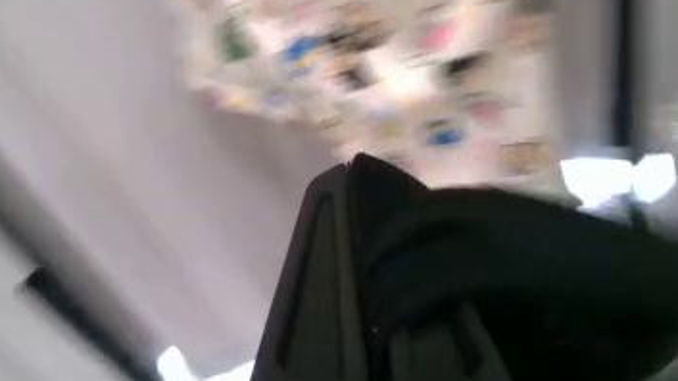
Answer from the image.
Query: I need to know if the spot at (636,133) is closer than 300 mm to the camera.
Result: no
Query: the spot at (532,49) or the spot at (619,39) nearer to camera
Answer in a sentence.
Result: Between the spot at (532,49) and the spot at (619,39), the one more in the foreground is the spot at (532,49).
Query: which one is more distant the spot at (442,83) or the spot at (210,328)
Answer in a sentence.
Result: Of the pair the spot at (442,83) and the spot at (210,328), the one farther out is the spot at (210,328).
